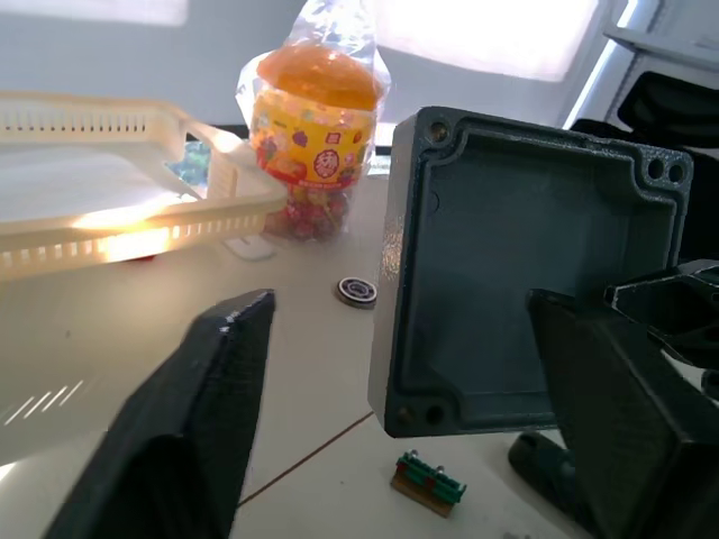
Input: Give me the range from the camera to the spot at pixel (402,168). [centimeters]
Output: It's about 9.8 cm away.
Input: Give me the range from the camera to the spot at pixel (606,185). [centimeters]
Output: It's about 12.2 cm away.
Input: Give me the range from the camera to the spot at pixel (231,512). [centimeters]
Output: It's about 7.2 cm away.
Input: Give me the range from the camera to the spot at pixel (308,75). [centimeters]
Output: It's about 46.9 cm away.
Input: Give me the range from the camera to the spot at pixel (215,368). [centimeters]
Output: It's about 6.6 cm away.
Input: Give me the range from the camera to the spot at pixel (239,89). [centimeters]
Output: It's about 52.4 cm away.
